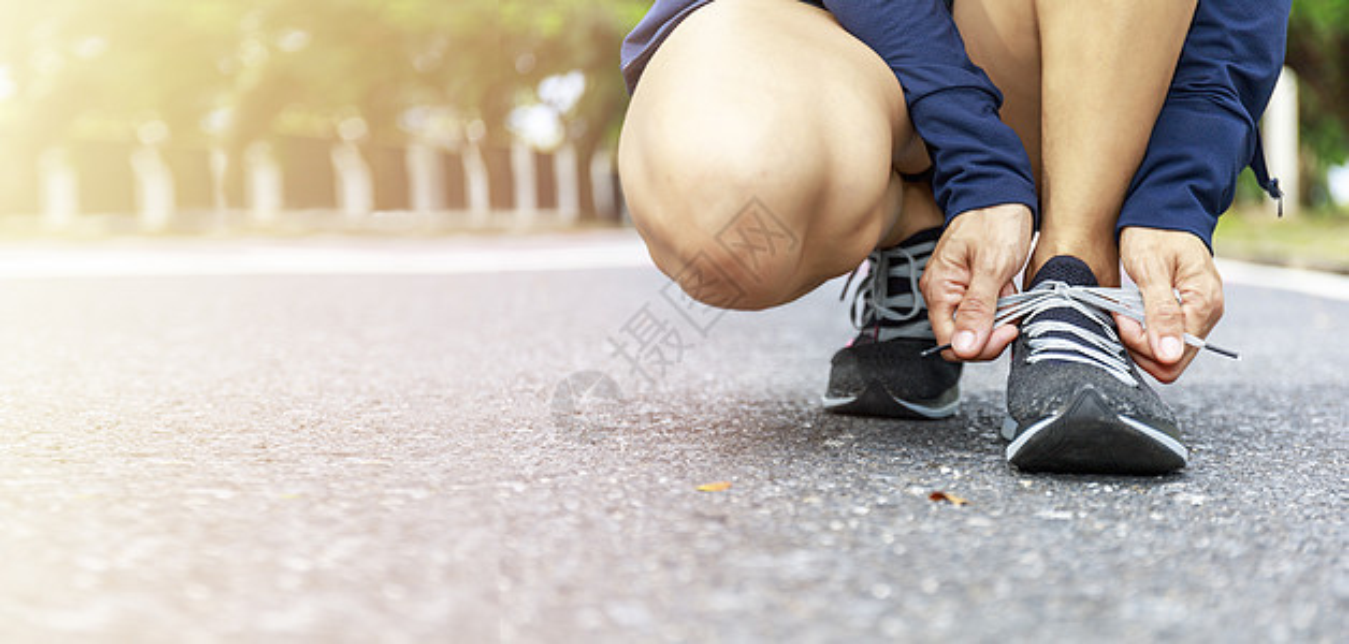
Prompt: Edge to edge, how wide is the shoe tongue seen at (1070,277)?
a: 0.08 metres b: 0.05 metres
Response: b

Prompt: depth from camera for the shoe tongue seen at (1070,277)
a: 0.70 metres b: 1.24 metres
Response: b

Prompt: How far are the black and white sneaker seen at (1081,385) and the shoe tongue seen at (1070,277) from each other?
a: 0.03 metres b: 0.05 metres c: 0.10 metres d: 0.20 metres
Response: c

